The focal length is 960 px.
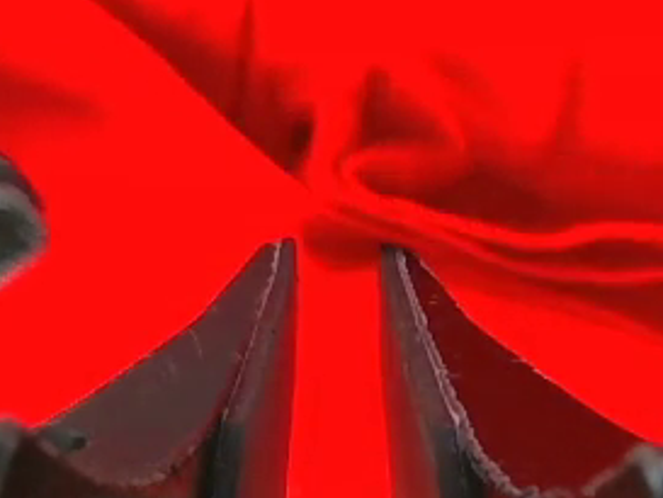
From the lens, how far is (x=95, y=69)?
0.617 feet

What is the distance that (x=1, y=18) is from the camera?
0.621 feet

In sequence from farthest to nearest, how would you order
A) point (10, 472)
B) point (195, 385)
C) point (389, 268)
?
point (389, 268)
point (195, 385)
point (10, 472)

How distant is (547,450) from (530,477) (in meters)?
0.034

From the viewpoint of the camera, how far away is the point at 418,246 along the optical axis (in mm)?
178

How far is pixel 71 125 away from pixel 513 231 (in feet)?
0.301

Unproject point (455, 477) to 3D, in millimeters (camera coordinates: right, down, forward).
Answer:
(8, 15, 64)

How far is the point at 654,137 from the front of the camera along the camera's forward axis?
162 millimetres

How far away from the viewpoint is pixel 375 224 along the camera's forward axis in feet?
0.591

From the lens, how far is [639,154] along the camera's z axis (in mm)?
163

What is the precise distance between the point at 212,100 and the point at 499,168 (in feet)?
0.187

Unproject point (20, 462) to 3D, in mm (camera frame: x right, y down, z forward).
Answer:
(-12, 8, 38)

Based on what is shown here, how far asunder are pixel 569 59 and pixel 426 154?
3.1 centimetres

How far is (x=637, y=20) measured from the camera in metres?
0.156

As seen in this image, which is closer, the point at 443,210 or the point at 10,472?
the point at 10,472

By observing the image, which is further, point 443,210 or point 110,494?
point 443,210

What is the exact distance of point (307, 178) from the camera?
0.605ft

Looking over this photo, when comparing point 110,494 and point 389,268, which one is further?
point 389,268

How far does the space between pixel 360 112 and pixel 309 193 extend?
0.062ft

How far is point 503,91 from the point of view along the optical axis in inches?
6.60

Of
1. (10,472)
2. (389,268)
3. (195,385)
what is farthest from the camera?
(389,268)

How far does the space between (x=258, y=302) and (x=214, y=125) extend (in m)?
0.077

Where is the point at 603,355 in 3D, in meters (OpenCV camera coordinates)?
(0.050, 0.019, 0.177)
